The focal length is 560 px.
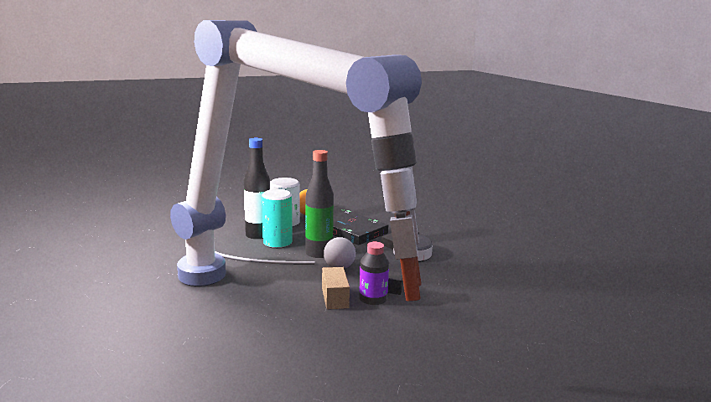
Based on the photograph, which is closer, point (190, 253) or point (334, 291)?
point (334, 291)

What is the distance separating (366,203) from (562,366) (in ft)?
2.602

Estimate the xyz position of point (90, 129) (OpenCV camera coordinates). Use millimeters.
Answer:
(-1101, -298, 2324)

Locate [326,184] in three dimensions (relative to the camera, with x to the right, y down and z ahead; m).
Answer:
(-0.061, -0.034, 1.177)

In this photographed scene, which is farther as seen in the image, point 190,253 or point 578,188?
point 578,188

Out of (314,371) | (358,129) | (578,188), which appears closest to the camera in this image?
(314,371)

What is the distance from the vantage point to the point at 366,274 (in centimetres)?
101.7

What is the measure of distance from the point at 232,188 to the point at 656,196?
4.225ft

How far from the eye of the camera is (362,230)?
1312 millimetres

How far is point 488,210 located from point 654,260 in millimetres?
428

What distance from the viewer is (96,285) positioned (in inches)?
42.17

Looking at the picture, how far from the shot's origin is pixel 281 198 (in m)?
1.218

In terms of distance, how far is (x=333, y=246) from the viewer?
3.732 feet

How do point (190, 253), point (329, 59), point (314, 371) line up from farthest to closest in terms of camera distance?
point (190, 253) → point (314, 371) → point (329, 59)

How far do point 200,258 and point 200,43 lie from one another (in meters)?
0.411

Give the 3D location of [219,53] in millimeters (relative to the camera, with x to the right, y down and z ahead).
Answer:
(-211, -229, 866)

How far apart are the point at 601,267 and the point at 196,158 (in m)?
0.877

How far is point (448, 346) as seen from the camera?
91.5 centimetres

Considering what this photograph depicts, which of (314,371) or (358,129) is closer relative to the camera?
(314,371)

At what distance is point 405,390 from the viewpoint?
80.6 cm

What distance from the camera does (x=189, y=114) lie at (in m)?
2.697

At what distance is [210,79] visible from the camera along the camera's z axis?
913mm

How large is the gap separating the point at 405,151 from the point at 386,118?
0.049 metres
